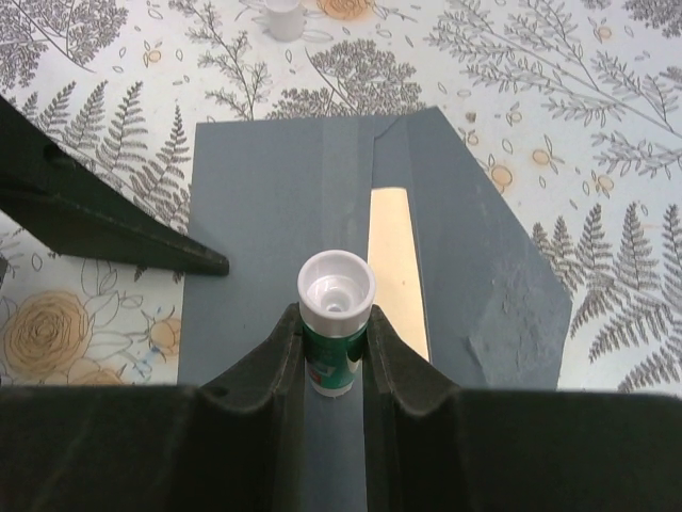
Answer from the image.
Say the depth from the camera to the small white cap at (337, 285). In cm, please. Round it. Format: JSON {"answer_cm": 11}
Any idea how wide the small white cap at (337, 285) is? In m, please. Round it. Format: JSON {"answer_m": 0.02}
